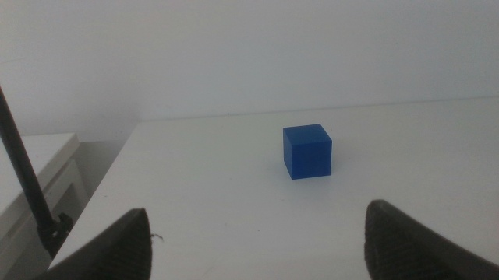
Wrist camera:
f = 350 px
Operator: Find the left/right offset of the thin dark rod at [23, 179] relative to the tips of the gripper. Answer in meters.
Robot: left 0.284 m
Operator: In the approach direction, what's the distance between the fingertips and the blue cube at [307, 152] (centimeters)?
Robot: about 28.9 cm
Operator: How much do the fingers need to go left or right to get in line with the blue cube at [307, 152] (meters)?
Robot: right 0.066 m
